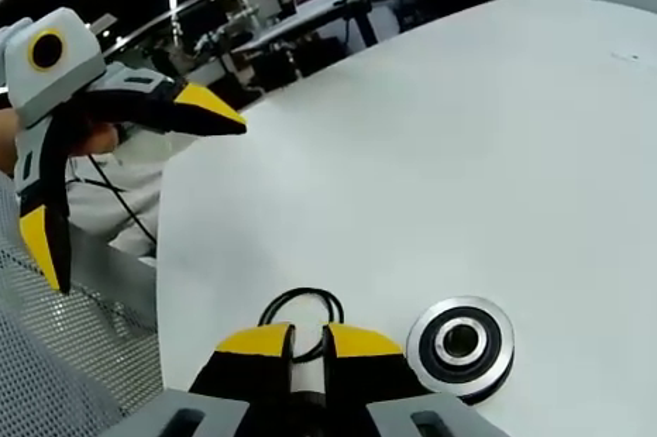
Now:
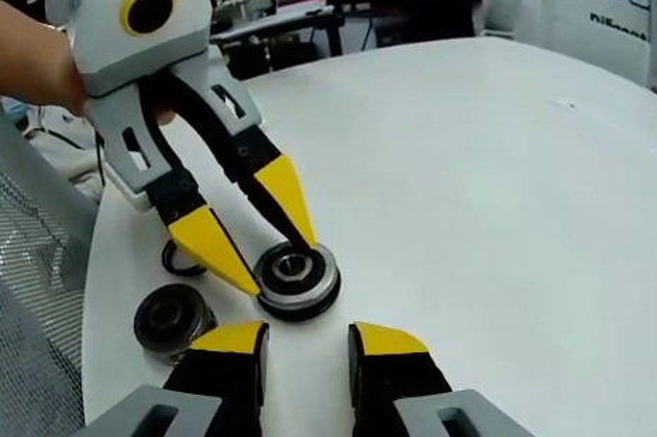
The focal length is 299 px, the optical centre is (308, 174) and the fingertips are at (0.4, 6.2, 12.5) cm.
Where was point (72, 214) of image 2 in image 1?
[125, 285]
